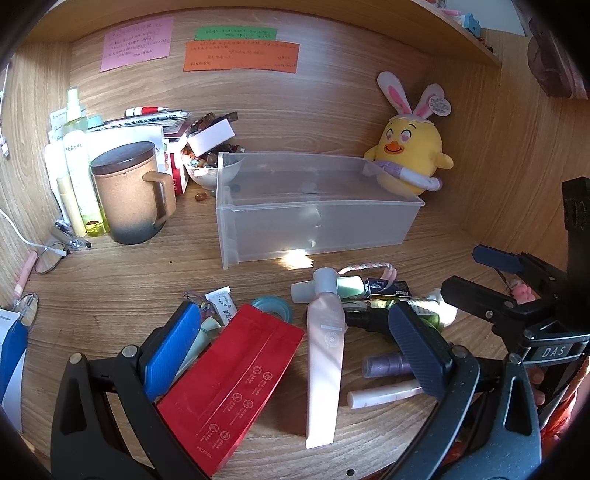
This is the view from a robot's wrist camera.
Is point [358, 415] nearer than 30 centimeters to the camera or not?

yes

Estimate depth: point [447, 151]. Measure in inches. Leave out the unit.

15.1

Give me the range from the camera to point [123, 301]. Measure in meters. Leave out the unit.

0.179

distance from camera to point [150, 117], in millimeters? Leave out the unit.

248

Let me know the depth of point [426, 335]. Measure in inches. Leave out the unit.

2.7

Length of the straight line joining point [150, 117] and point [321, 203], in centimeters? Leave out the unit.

27.9

